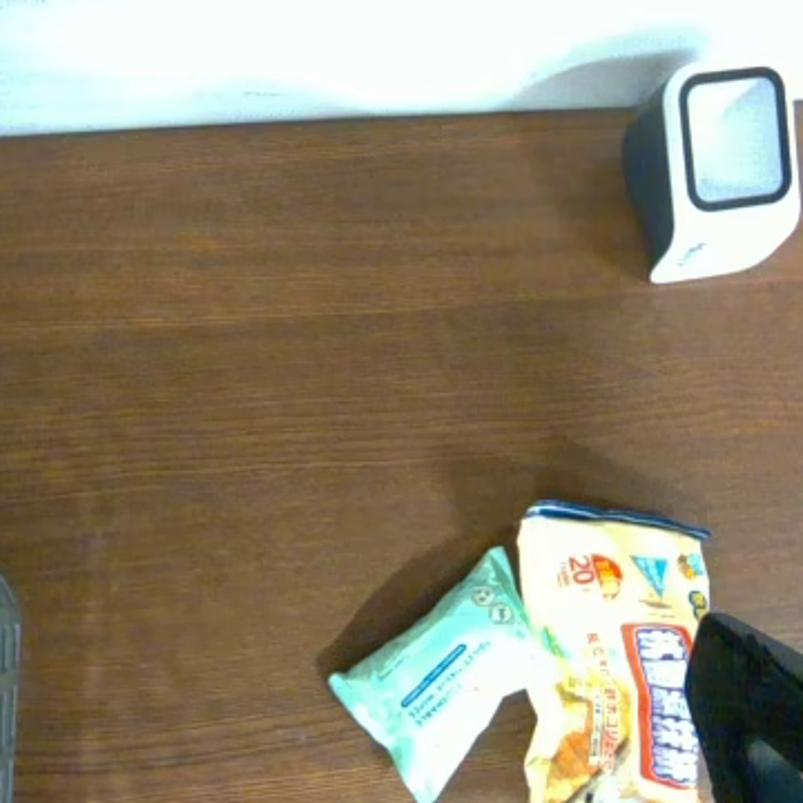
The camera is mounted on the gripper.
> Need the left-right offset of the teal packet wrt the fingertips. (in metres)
right by 0.047
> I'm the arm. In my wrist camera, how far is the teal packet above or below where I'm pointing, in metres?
down by 0.260
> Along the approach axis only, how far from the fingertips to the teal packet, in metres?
0.230
